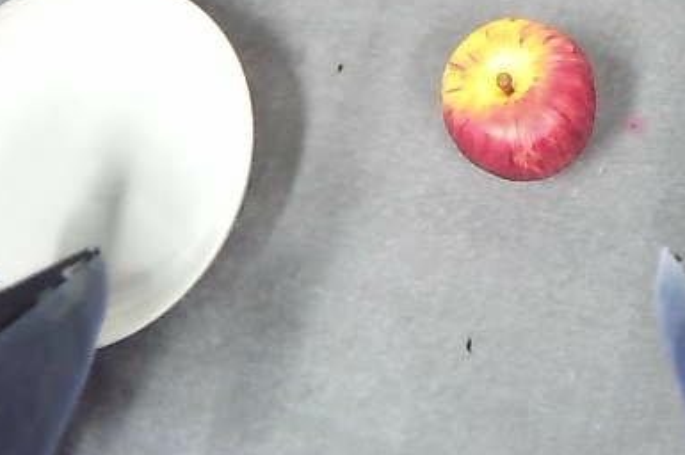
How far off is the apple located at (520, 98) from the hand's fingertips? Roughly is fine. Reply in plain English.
Roughly 22 cm.

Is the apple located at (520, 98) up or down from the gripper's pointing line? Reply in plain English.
Shift down.

